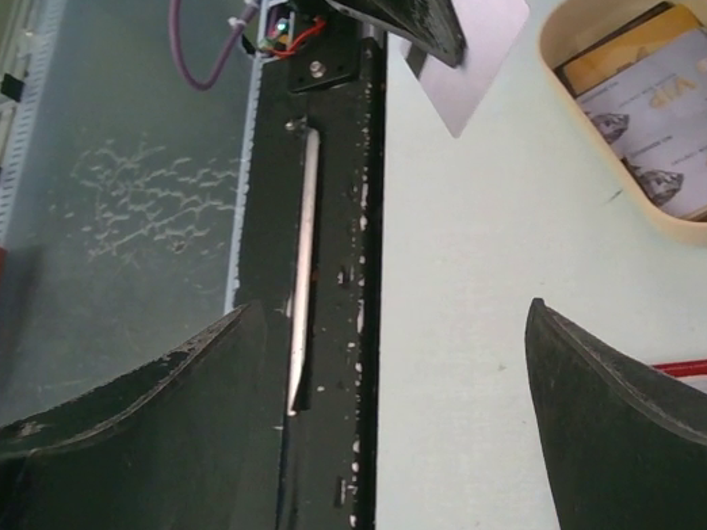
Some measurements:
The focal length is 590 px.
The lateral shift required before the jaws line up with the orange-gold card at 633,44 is 158 millimetres to the right.
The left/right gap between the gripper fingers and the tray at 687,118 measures 174 millimetres to the right.
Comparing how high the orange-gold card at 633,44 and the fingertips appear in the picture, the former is higher.
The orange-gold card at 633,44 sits 386 millimetres from the camera.
